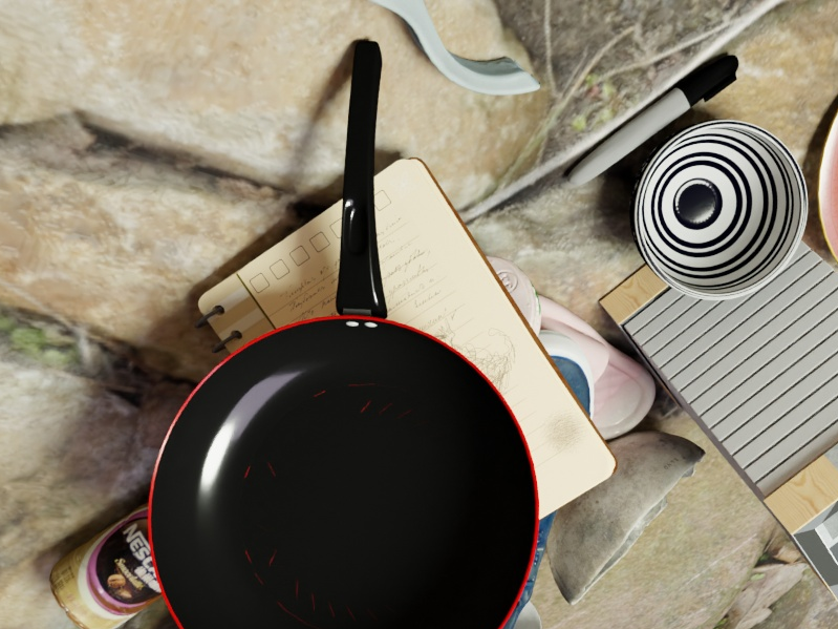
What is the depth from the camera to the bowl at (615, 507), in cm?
84.3
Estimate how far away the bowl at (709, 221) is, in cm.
67.5
